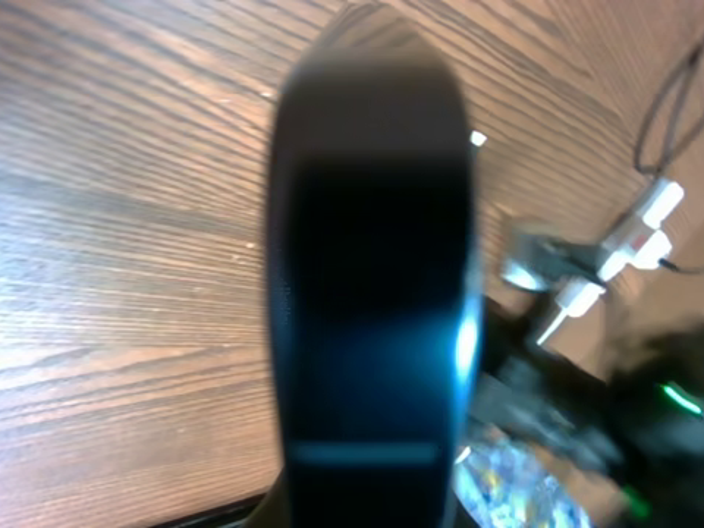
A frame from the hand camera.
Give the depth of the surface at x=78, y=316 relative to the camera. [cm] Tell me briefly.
The range from the camera to the surface at x=78, y=316 is 24.0 cm.
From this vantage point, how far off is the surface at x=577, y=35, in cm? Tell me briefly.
The surface at x=577, y=35 sits 32.1 cm from the camera.
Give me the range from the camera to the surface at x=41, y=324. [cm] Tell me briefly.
Relative to the camera, the surface at x=41, y=324 sits at a depth of 23.1 cm.
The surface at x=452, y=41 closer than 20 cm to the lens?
no
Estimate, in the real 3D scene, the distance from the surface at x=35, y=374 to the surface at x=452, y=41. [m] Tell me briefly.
Measured in 3D, the distance from the surface at x=35, y=374 to the surface at x=452, y=41 is 0.283 m.
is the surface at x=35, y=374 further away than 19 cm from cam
yes
